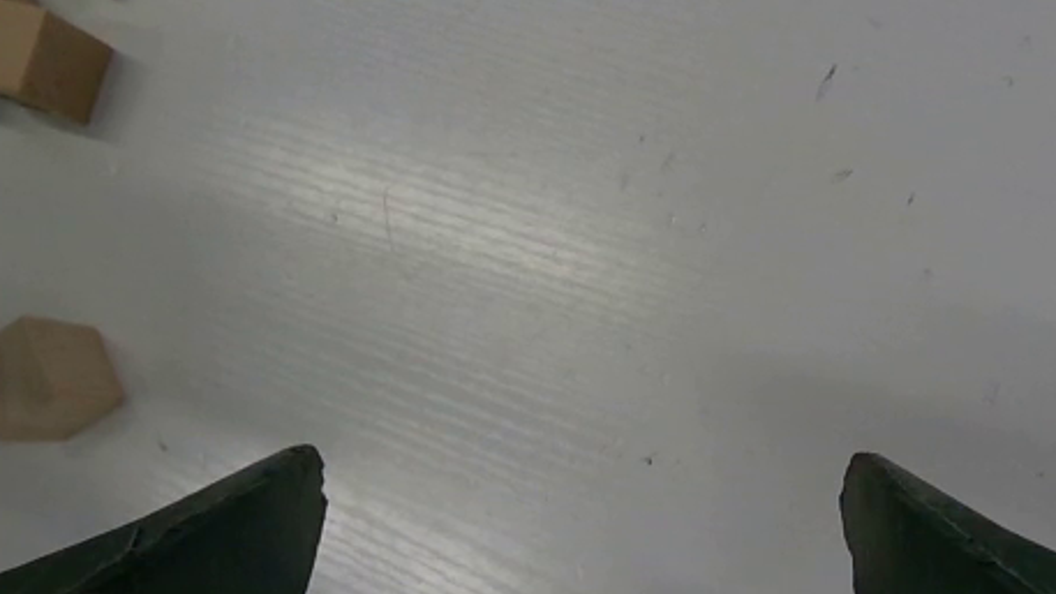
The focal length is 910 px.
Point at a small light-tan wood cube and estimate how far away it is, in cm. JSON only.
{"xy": [42, 380], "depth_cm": 27.9}
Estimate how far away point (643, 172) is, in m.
0.271
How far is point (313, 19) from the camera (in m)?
0.302
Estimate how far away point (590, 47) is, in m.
0.279
